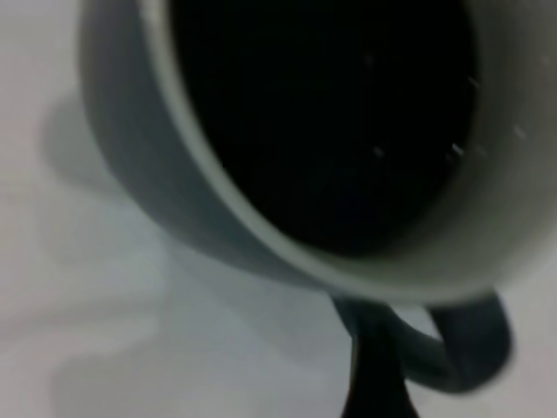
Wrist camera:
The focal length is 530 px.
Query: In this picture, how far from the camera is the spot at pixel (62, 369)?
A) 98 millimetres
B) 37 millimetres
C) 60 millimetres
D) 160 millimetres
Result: D
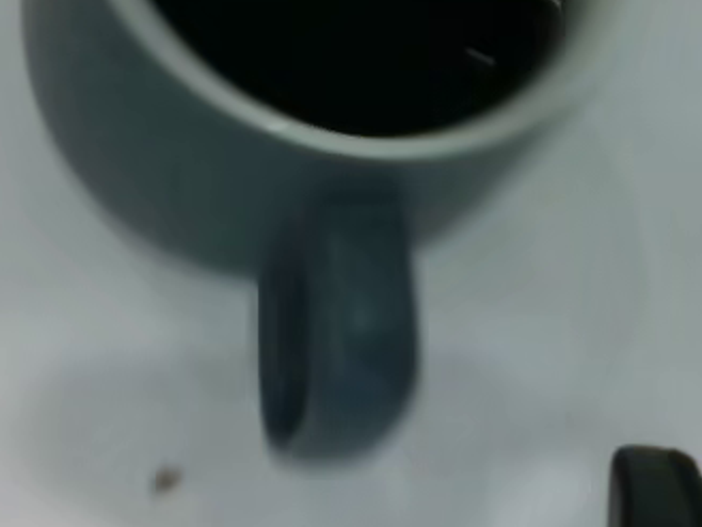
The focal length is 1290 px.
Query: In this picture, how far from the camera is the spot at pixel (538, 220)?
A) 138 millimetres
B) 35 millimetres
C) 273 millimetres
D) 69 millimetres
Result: C
